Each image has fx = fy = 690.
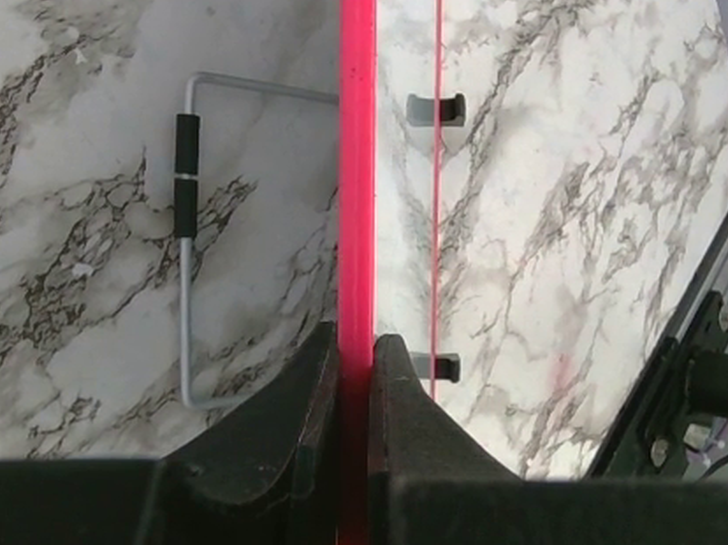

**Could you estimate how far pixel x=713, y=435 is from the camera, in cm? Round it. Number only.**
73

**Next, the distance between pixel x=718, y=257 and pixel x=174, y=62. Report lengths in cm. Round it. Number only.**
63

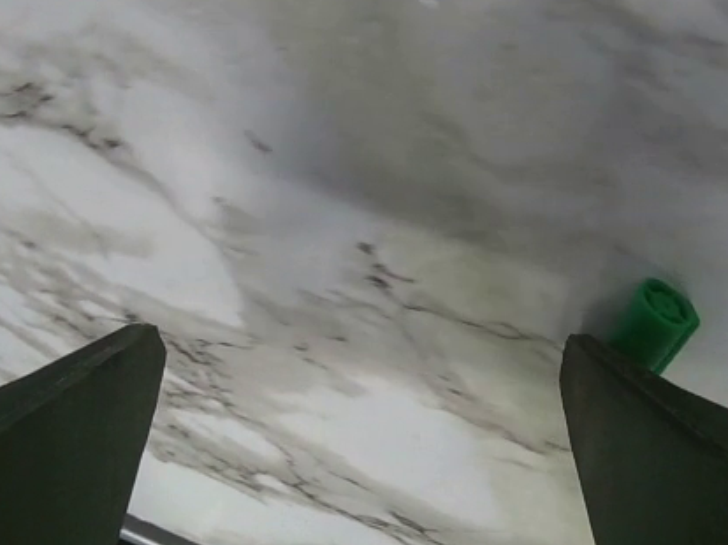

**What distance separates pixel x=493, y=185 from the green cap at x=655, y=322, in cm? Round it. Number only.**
4

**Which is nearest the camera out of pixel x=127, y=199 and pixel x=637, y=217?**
pixel x=637, y=217

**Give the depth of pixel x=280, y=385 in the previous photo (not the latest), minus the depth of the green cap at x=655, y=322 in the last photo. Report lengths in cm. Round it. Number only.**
-3

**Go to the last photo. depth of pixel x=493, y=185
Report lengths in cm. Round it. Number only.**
13

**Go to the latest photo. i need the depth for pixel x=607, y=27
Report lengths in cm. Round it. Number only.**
11

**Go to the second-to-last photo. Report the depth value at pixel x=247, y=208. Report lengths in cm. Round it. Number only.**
34

